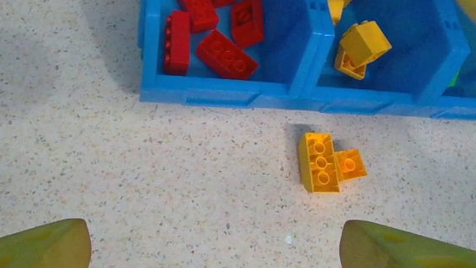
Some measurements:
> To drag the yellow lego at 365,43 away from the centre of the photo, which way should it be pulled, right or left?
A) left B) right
B) right
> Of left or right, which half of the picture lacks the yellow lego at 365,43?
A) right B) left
B) left
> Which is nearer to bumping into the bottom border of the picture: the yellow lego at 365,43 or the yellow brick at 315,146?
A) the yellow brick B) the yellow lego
A) the yellow brick
